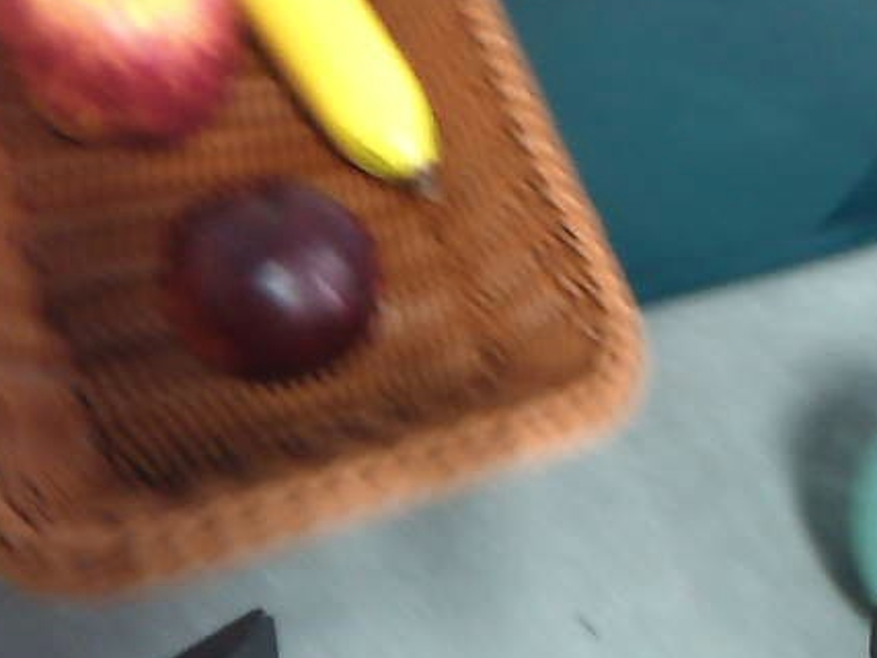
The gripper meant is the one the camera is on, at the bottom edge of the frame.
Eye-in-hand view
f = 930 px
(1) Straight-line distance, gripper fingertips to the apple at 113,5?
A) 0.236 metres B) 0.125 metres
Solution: A
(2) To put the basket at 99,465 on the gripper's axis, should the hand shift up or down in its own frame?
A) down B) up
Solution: A
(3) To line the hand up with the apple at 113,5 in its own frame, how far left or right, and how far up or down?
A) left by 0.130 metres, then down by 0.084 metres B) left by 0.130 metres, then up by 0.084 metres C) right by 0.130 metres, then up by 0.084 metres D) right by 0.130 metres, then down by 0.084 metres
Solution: B
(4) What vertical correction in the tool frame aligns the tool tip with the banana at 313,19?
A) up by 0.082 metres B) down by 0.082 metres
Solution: A
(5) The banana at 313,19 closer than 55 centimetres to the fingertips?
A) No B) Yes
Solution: B
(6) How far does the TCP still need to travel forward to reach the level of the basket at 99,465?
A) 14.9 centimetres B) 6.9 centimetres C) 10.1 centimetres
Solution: A
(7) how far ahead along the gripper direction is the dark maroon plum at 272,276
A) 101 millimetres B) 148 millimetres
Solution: B
